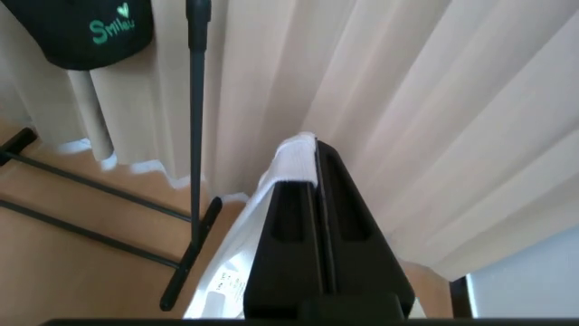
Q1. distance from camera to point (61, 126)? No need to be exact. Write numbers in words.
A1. Forty-one inches.

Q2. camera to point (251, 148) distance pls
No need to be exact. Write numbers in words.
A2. Thirty-eight inches.

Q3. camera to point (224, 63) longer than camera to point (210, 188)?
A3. Nope.

